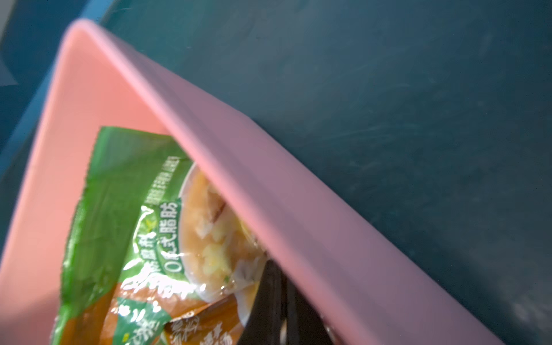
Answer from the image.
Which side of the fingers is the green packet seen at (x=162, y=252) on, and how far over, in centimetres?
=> left: 5.8 cm
